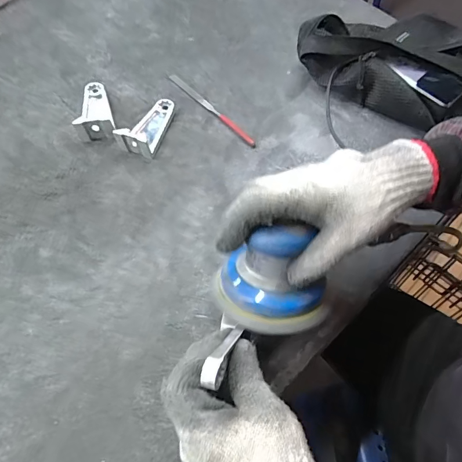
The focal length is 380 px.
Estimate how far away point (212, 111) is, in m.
0.513
